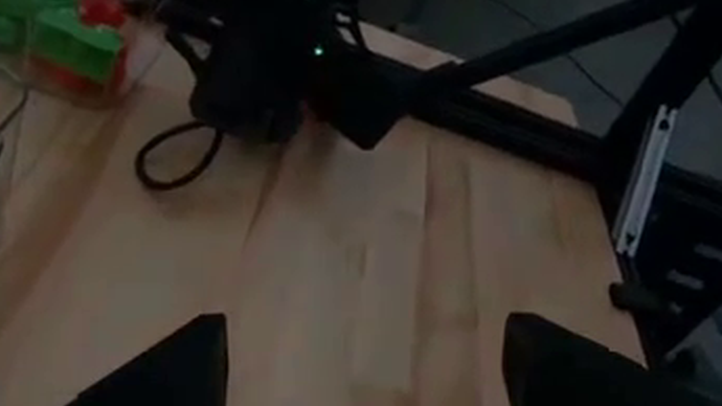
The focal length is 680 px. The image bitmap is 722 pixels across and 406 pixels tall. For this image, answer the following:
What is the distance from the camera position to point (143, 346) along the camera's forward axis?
1.301 feet

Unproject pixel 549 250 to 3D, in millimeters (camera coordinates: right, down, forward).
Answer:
(170, 43, 627)

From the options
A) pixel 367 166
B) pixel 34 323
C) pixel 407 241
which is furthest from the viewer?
pixel 367 166

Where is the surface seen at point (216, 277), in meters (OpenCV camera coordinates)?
(-0.099, 0.051, 0.458)

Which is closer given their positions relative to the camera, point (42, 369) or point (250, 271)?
point (42, 369)

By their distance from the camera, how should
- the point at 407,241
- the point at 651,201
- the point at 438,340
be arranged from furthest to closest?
the point at 651,201
the point at 407,241
the point at 438,340

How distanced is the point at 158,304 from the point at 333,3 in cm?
23.6

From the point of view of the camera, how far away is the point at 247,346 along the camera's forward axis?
42.4 centimetres

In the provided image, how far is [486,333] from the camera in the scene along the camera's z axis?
1.684 ft

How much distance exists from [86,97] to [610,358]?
54.1cm

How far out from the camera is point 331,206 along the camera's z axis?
56.1 cm

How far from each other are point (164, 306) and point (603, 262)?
16.29 inches

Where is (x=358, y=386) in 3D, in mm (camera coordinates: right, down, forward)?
(-2, 118, 433)

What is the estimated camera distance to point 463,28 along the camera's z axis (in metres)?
3.29

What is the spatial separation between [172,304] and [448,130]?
1.291 ft

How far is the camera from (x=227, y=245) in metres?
0.48

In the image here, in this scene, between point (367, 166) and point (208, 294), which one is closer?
point (208, 294)

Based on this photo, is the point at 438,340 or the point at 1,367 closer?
the point at 1,367

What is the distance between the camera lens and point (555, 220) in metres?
0.67

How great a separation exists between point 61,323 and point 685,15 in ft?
2.11

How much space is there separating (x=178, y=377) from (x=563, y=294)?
1.789 ft

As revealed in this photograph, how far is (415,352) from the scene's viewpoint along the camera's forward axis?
472mm

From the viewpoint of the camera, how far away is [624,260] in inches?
26.04
